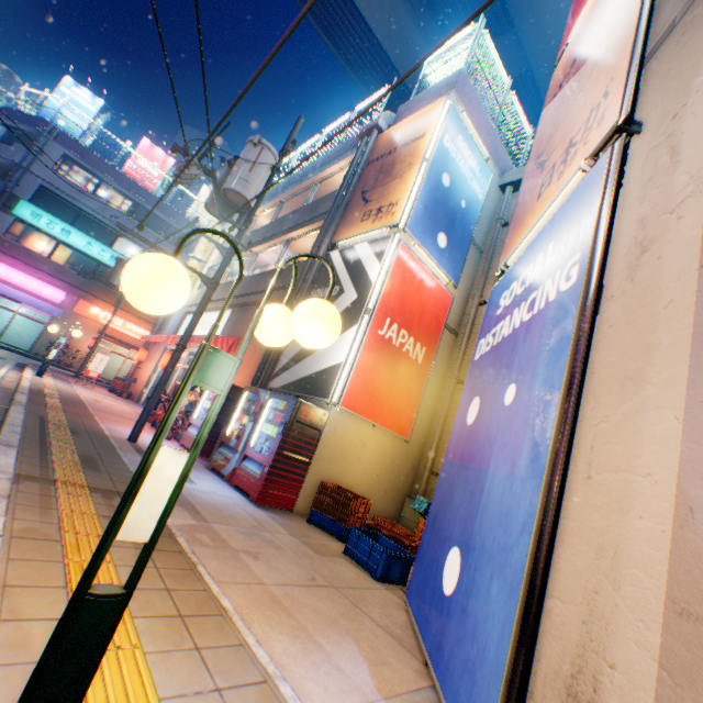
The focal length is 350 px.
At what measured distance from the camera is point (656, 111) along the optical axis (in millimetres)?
2803

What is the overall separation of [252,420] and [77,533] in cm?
466

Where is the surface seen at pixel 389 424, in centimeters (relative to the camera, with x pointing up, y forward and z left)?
(-179, 859, -93)

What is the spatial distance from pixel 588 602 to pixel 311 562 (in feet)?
11.6

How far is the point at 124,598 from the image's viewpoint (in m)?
1.57

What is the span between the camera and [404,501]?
920cm

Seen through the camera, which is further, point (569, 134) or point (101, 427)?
point (101, 427)

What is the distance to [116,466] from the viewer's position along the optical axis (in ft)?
18.0

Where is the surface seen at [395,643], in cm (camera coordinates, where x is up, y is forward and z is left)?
(-270, 325, -41)

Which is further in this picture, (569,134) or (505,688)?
(569,134)

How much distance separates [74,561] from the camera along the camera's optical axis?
259cm

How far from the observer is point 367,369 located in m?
8.03

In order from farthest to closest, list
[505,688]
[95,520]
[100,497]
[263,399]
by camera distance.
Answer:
[263,399] → [100,497] → [95,520] → [505,688]

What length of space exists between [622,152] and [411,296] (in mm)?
6267

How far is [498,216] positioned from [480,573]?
36.1 feet

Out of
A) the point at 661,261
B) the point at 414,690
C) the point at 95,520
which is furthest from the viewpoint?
the point at 95,520

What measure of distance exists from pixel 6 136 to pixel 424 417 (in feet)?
120

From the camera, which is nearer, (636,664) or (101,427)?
(636,664)

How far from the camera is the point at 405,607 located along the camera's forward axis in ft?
13.8

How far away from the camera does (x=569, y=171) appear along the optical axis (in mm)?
3688

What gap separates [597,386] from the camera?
2328 mm

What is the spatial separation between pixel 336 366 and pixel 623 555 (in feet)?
20.6

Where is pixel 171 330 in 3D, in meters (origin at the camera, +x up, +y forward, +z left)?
(1.21, 19.78, 10.11)
